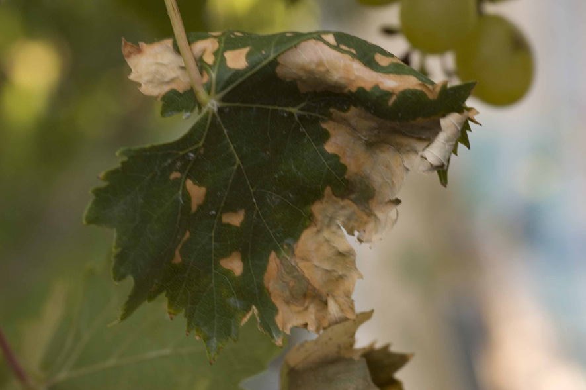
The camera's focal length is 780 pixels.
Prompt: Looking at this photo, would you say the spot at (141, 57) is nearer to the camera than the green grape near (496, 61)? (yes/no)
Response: yes

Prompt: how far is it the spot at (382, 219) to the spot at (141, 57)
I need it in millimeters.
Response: about 40 mm

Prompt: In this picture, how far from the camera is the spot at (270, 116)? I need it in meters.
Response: about 0.111 m

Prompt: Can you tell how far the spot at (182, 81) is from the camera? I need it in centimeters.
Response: about 11.0 cm

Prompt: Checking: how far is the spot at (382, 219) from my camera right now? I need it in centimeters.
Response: about 10.9 cm

